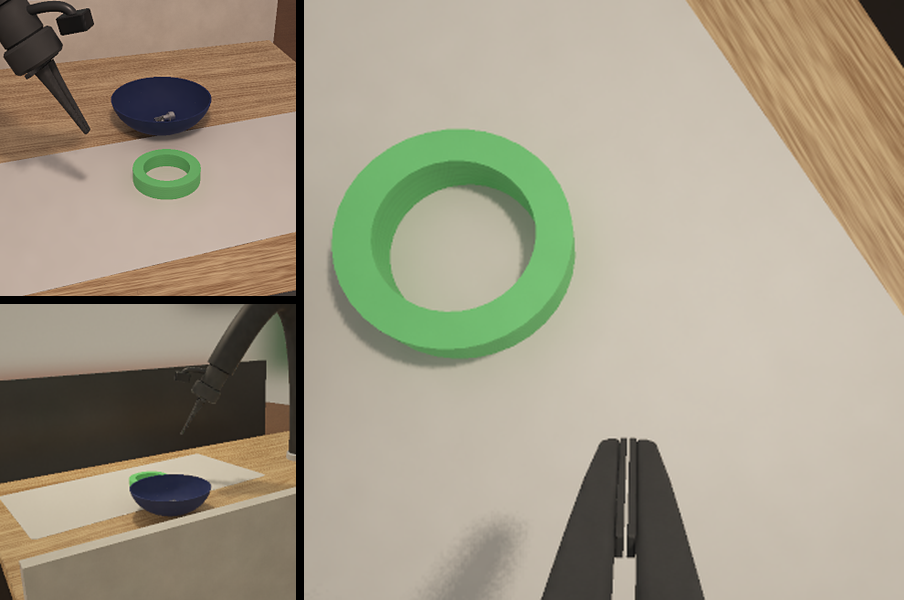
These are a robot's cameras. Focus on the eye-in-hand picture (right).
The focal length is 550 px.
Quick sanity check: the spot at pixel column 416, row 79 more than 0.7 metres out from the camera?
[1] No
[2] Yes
1
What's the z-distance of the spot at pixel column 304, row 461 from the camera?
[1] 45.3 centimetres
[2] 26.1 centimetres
2
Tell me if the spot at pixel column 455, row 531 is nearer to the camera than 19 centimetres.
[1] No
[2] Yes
1
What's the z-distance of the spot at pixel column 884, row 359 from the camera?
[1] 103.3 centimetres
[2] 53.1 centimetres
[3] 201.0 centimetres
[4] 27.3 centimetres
4
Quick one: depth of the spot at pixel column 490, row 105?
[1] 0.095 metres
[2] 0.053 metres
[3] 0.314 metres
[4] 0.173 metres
3
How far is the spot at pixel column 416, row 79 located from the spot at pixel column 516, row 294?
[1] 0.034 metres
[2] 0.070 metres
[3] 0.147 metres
3
